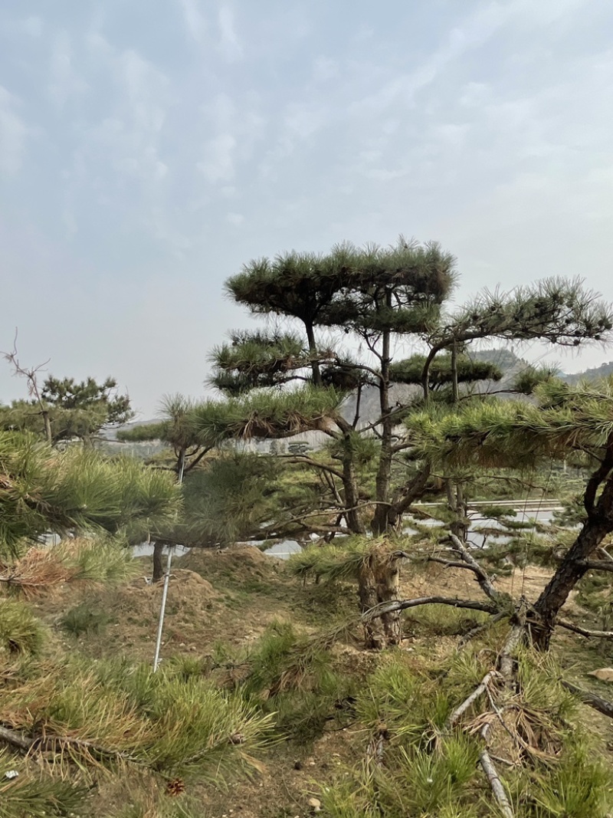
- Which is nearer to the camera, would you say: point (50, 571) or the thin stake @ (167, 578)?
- Point (50, 571).
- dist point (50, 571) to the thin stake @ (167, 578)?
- 7.6 feet.
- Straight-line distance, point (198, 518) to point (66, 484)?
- 9.0 feet.
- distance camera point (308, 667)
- 9.2 feet.
